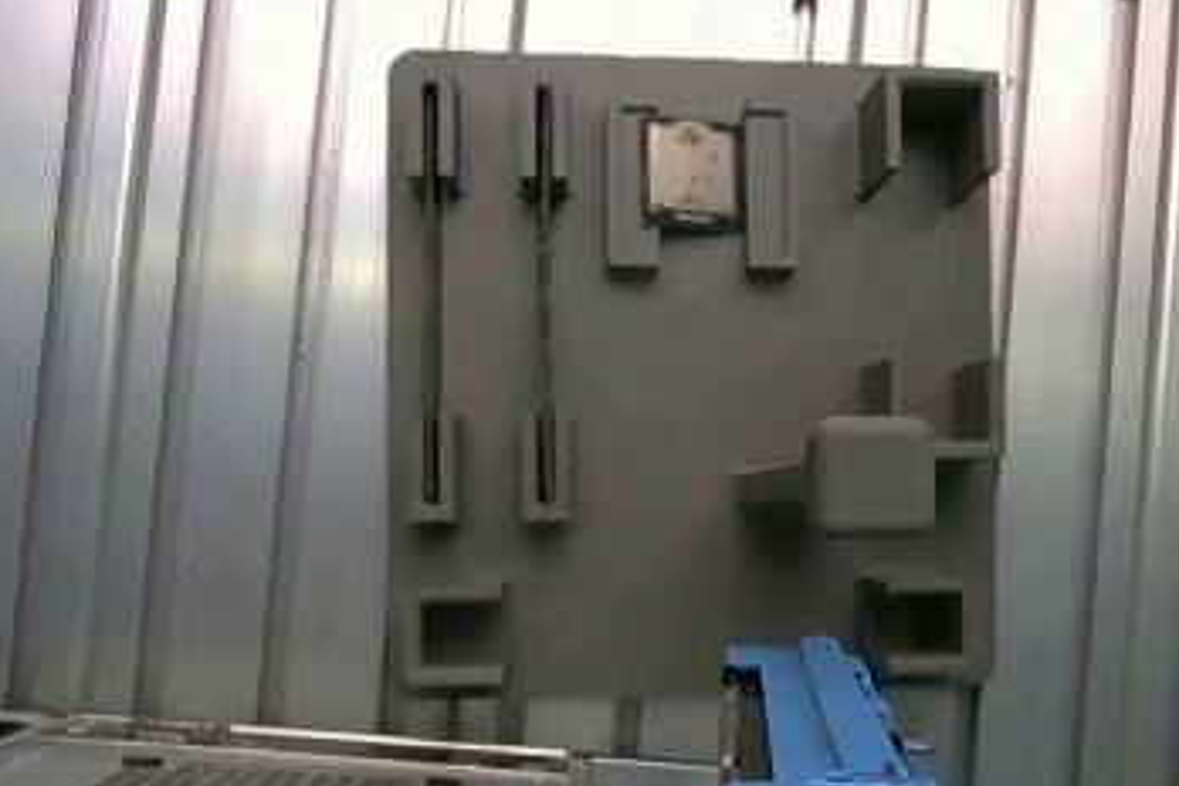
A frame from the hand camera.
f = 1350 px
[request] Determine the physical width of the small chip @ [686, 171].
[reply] Best guess: 3.0 cm.
